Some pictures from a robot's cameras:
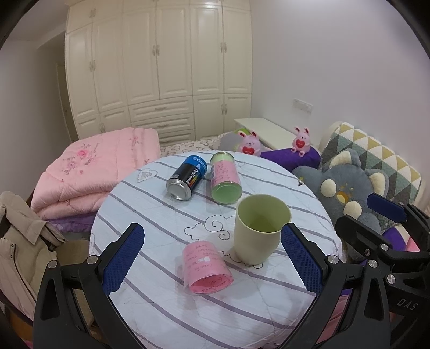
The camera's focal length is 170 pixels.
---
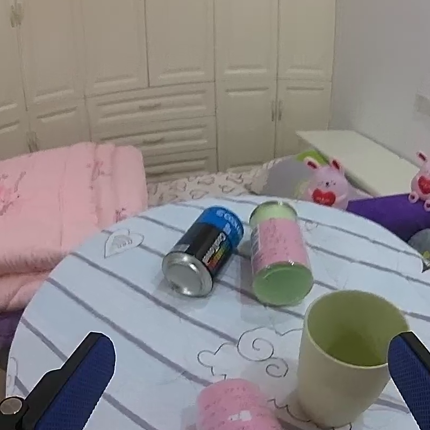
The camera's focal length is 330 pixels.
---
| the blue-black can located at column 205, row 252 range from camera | 14.2 inches. |
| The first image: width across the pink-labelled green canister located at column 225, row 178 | 2.4 inches. |
